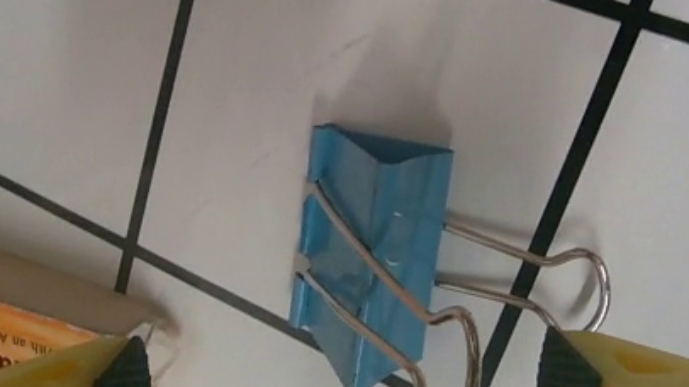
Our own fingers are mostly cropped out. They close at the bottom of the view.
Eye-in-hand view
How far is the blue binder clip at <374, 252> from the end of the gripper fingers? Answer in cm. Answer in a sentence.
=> I estimate 4.6 cm.
